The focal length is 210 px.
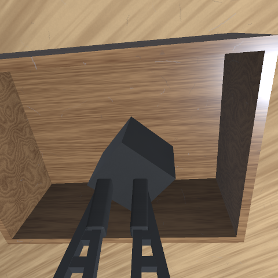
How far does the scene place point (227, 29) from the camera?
116 millimetres

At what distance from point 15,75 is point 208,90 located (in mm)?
123

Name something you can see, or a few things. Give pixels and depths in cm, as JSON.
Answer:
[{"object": "cube", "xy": [135, 163], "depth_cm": 11.6}, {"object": "bin", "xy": [85, 108], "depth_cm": 14.4}]

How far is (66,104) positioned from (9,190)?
0.063m

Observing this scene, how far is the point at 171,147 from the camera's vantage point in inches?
5.80

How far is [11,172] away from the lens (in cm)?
13.5

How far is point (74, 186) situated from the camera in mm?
171

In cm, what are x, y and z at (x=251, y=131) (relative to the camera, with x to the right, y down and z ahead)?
(4.7, -0.3, 8.6)

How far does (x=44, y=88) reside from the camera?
14.1cm

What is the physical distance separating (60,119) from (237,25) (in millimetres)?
126

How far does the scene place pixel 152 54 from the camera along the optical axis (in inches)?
2.96

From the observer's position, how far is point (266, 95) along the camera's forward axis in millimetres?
77

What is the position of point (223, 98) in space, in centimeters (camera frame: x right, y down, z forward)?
(5.2, -2.5, 12.7)

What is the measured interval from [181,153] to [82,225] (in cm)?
9.4

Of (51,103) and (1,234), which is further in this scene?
(1,234)

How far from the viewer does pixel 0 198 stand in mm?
126

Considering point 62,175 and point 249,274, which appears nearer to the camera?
point 62,175

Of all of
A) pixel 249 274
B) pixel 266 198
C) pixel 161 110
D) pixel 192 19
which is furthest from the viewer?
pixel 249 274
